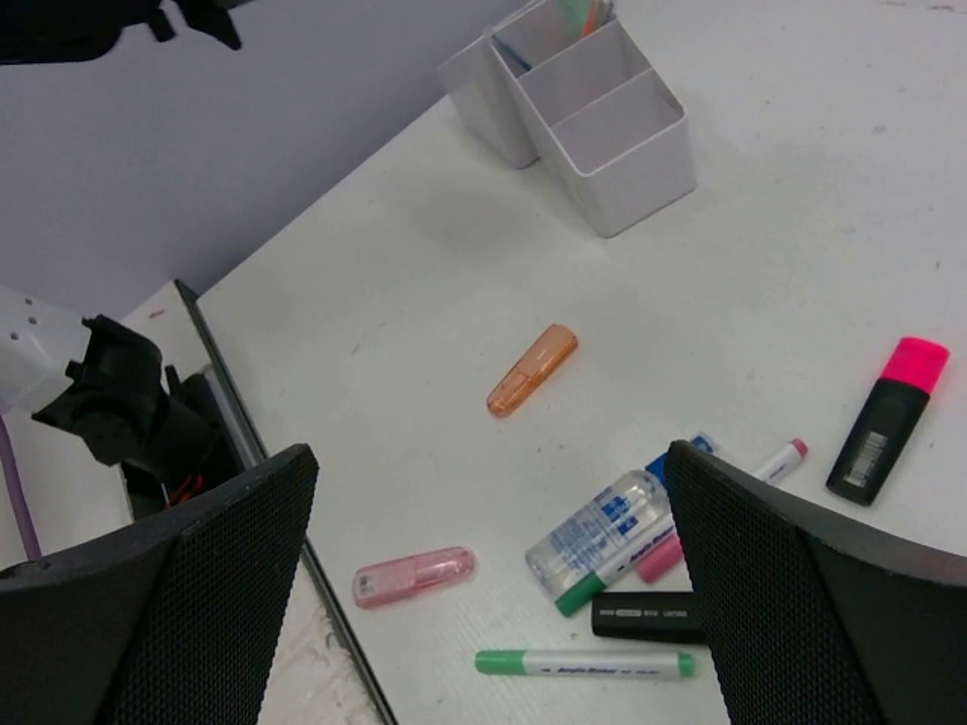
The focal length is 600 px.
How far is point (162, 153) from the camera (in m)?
0.647
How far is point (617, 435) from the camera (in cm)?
39.9
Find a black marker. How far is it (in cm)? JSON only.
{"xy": [648, 613], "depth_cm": 31.9}
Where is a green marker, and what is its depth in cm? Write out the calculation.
Location: (588, 662)
Edges: (475, 661), (694, 665)
Size in the image = sqrt((694 - 475)**2 + (665 - 661)**2) = 219 px
Real size ~ 12.3 cm
Distance from the camera = focal length * real size / size in the image = 600 * 12.3 / 219 = 33.7 cm
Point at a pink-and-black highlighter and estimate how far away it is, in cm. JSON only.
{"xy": [890, 419], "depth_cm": 32.3}
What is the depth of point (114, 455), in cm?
45.1
